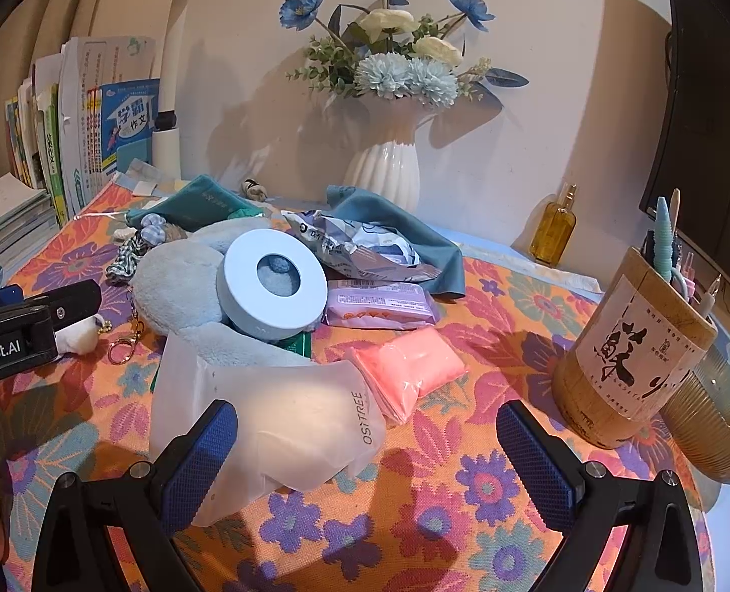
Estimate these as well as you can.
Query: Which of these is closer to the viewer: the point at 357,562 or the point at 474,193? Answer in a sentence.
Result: The point at 357,562 is nearer.
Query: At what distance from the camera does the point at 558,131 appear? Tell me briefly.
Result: About 34.1 centimetres from the camera.
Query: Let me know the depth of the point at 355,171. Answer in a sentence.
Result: It's about 32.4 centimetres away.
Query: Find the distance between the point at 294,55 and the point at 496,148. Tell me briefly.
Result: Just about 32.0 centimetres.
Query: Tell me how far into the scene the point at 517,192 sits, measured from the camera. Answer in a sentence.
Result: It's 40.8 centimetres away.
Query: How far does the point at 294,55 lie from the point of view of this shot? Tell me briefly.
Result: About 34.0 centimetres.
